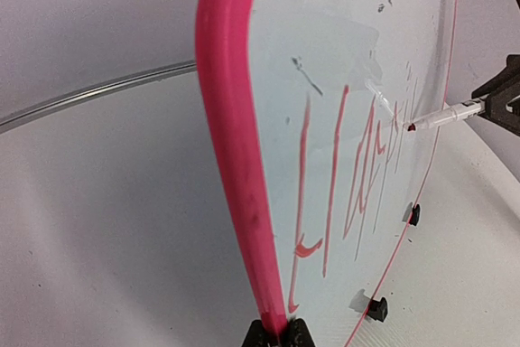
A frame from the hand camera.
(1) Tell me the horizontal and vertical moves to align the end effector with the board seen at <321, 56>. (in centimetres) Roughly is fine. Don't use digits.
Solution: Right one centimetre and up eight centimetres
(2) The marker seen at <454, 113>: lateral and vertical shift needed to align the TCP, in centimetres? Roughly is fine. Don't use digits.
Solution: Right ten centimetres and up five centimetres
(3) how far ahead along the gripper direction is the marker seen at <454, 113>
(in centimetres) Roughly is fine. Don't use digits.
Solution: Ten centimetres
